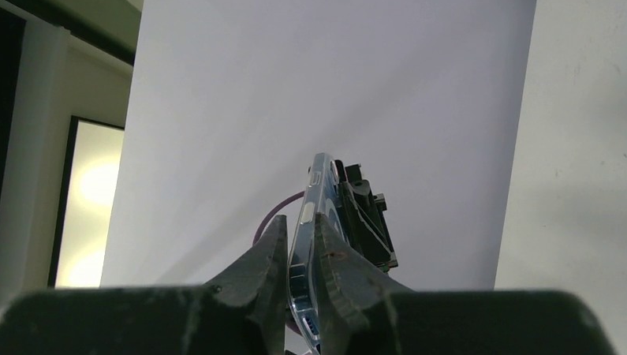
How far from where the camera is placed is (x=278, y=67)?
0.813m

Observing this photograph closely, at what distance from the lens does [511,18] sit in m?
0.750

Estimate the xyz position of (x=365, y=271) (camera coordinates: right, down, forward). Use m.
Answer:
(0.013, 0.023, 0.083)

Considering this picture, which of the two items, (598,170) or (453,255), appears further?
(453,255)

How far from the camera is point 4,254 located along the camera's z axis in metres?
1.686

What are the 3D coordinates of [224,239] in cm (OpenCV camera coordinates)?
(-21.7, 15.0, 82.4)

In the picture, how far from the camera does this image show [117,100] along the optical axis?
7.198 feet

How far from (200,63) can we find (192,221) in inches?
15.44

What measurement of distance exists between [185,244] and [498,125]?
30.70 inches

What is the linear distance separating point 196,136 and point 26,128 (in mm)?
1474

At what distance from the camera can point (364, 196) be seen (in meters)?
0.324

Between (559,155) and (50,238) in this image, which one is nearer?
(559,155)

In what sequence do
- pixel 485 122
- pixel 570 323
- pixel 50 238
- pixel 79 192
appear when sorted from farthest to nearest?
1. pixel 79 192
2. pixel 50 238
3. pixel 485 122
4. pixel 570 323

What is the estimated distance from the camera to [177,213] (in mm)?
840

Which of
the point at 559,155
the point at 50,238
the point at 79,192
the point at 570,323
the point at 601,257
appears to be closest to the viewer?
the point at 570,323

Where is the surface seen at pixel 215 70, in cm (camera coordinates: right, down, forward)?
(-24.2, -26.4, 83.2)

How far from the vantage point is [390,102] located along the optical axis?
2.559ft

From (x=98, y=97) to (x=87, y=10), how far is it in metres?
0.528

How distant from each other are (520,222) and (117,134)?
7.468 ft

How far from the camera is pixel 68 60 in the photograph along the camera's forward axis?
179.0 centimetres

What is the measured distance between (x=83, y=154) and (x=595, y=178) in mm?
2535

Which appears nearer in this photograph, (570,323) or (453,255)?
(570,323)

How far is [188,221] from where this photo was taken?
836 millimetres
